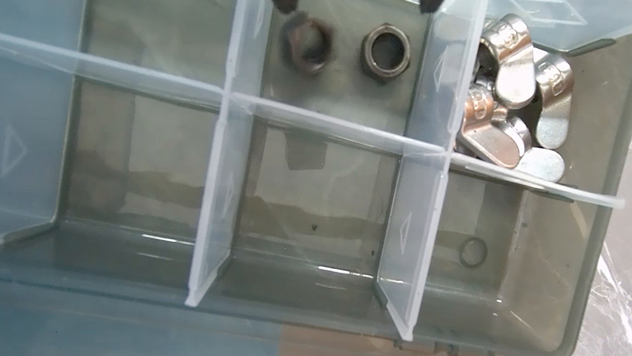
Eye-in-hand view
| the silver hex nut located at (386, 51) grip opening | 23 mm |
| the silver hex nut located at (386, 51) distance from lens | 161 mm |
